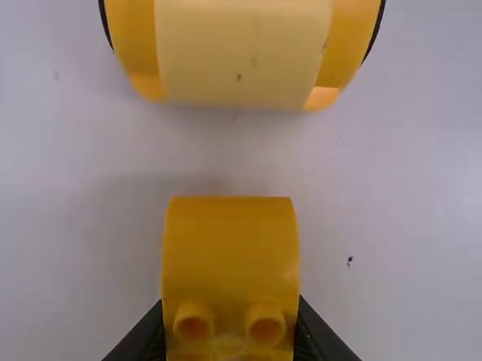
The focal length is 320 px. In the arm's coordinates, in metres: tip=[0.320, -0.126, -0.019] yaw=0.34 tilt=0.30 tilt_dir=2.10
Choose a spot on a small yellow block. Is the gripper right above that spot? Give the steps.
Small yellow block: at (230, 252)
Spot straight below the gripper: (230, 313)
Error right in the picture ≈ 0.001 m
Error up in the picture ≈ 0.024 m
Picture right, in the arm's axes = (cos(yaw), sin(yaw)) = (cos(0.34), sin(0.34)) = (0.943, 0.333)
Picture up, in the arm's axes = (-sin(yaw), cos(yaw)) = (-0.333, 0.943)
Move = error right × picture right + error up × picture up = 0.001 × (0.943, 0.333) + 0.024 × (-0.333, 0.943) = (-0.007, 0.023) m
Target = tip + move = (0.320, -0.126) + (-0.007, 0.023) = (0.313, -0.103) m
Distance to move = √((-0.007)² + 0.023²) = 0.024 m
Lined up (within 0.02 m)? 0.024 ≥ 0.02, so no
